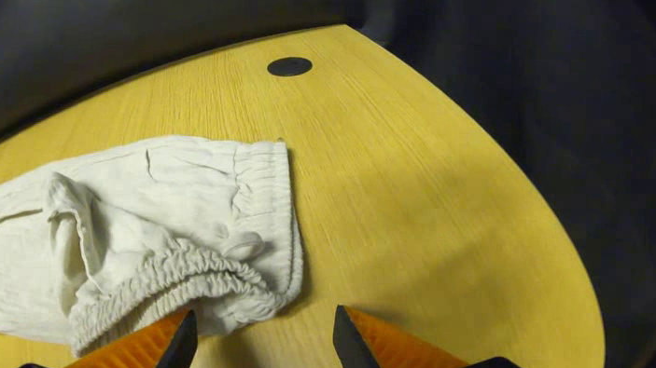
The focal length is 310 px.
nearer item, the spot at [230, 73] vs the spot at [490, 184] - The spot at [490, 184].
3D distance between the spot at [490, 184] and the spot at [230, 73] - 314 mm.
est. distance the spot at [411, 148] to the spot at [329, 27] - 304 mm.
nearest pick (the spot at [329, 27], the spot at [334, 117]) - The spot at [334, 117].
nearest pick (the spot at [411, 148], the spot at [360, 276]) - The spot at [360, 276].
